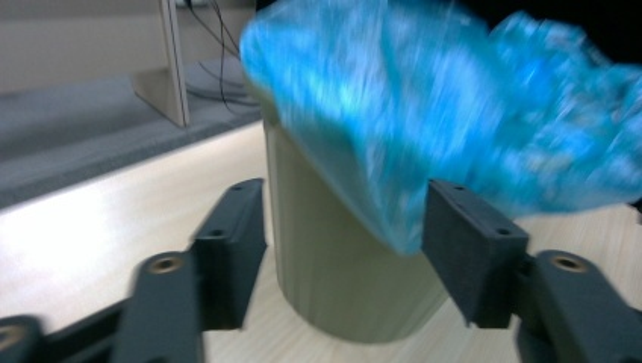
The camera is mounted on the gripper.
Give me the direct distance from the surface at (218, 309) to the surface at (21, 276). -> 31.5 cm
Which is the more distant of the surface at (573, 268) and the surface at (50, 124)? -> the surface at (50, 124)
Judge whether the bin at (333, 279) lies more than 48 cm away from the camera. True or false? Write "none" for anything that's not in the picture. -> false
